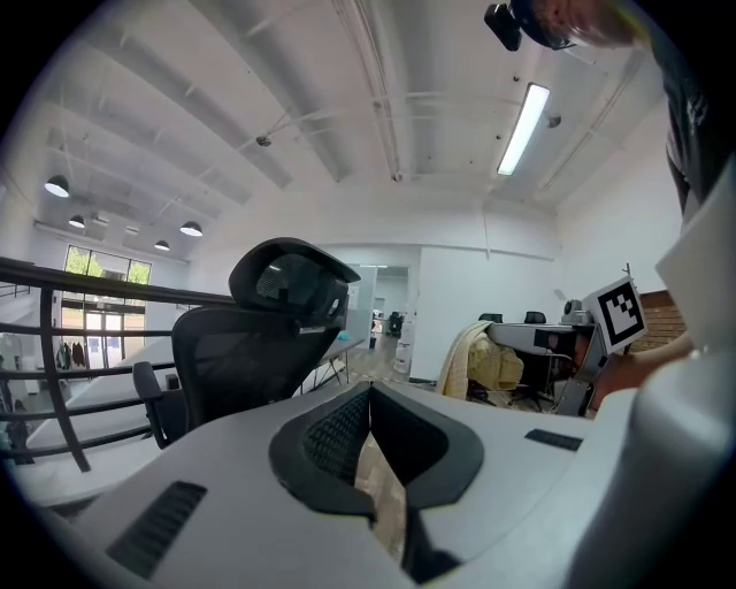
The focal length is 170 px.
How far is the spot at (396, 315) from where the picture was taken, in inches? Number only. 179.0
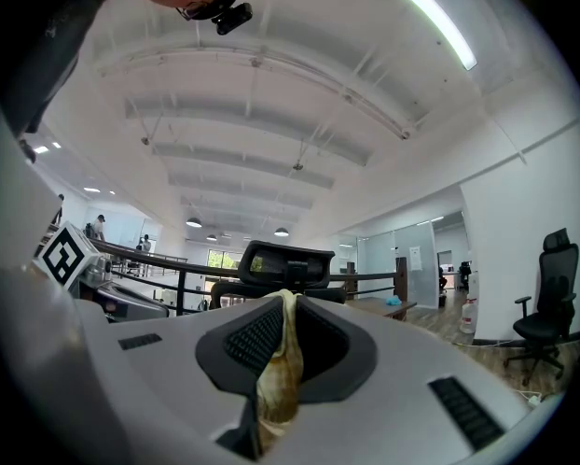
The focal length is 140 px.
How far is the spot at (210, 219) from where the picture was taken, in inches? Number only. 232.0
